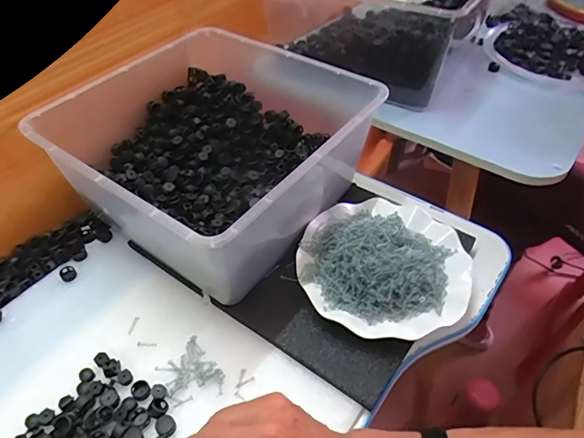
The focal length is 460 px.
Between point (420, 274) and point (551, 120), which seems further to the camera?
point (551, 120)

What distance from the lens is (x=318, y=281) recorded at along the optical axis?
48.4 cm

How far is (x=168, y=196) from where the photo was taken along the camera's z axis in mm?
565

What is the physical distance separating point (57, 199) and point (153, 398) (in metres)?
0.310

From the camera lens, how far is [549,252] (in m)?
1.307

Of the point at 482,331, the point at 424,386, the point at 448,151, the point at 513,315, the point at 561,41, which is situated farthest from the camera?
the point at 513,315

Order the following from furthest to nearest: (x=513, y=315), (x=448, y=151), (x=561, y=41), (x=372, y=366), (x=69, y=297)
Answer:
(x=513, y=315) > (x=561, y=41) > (x=448, y=151) > (x=69, y=297) > (x=372, y=366)

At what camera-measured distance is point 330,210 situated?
56.1 cm

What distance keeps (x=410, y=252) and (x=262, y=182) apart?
0.742 ft

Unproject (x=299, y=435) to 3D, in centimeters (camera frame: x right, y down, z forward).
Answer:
(0.6, 15.9, 33.7)

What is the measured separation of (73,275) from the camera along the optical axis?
535 millimetres

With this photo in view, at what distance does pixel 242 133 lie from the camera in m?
0.639

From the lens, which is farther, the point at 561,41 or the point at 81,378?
the point at 561,41

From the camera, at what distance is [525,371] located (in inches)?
43.38

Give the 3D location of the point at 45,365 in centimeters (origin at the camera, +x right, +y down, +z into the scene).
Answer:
(-24.4, 14.5, 45.4)

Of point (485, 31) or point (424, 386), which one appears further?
point (424, 386)

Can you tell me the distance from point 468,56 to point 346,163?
294 millimetres

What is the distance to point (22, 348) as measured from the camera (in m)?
0.468

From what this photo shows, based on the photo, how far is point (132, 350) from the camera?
1.532ft

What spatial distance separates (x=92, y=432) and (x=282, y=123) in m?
0.431

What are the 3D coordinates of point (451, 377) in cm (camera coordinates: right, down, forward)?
(40.0, 39.6, 115.2)

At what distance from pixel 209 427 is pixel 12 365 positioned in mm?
239

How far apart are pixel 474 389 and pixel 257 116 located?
0.621 m
